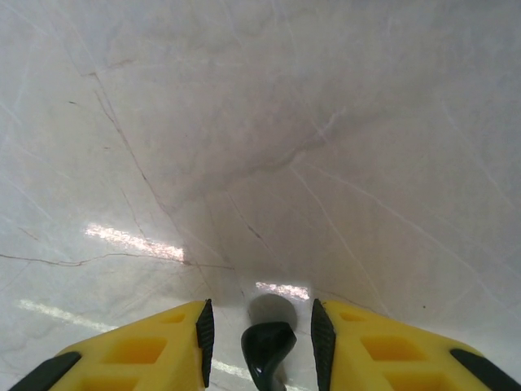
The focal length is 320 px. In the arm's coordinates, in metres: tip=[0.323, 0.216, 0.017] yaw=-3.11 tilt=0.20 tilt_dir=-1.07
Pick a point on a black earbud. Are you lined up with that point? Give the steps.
Black earbud: pixel (269, 353)
Spot straight below the gripper: (263, 304)
Error right in the picture ~ 0.003 m
Error up in the picture ~ -0.011 m
Picture right, in the arm's axes = (cos(yaw), sin(yaw)) = (cos(-3.11), sin(-3.11)) = (-1.000, -0.032)
Picture up, in the arm's axes = (-sin(yaw), cos(yaw)) = (0.032, -1.000)
Move = error right * picture right + error up * picture up = 0.003 * (-1.000, -0.032) + (-0.011) * (0.032, -1.000) = (-0.003, 0.011) m
Target = tip + move = (0.323, 0.216) + (-0.003, 0.011) = (0.320, 0.227) m
Length of the move = sqrt((-0.003)**2 + 0.011**2) = 0.011 m
Lined up (within 0.02 m)? 0.011 < 0.02, so yes
